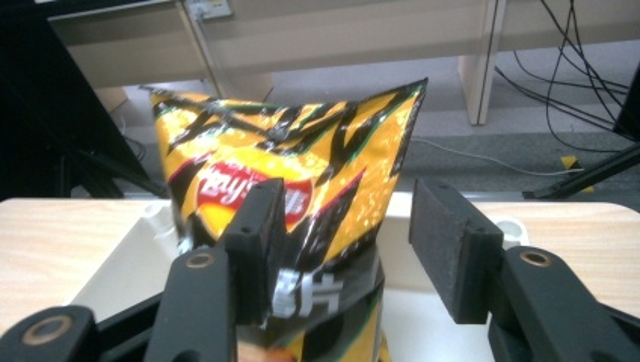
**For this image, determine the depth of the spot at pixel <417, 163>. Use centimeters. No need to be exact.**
135 centimeters.

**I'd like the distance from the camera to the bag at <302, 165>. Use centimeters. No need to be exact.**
18 centimeters.

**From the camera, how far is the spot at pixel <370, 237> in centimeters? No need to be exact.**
14 centimeters.

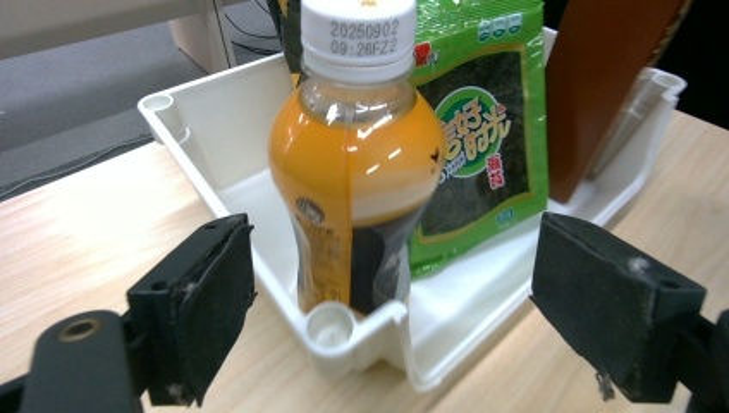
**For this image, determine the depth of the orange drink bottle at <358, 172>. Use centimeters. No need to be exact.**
11 centimeters.

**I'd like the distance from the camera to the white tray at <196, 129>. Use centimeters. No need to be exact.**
24 centimeters.

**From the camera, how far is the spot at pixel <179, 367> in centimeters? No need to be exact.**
7 centimeters.

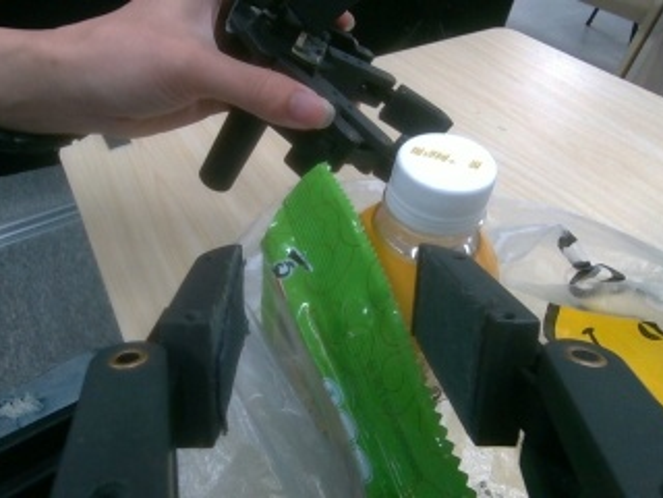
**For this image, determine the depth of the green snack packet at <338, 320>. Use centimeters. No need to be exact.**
13 centimeters.

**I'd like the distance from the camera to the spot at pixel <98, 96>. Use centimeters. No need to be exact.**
20 centimeters.

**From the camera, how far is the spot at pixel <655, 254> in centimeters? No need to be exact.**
21 centimeters.

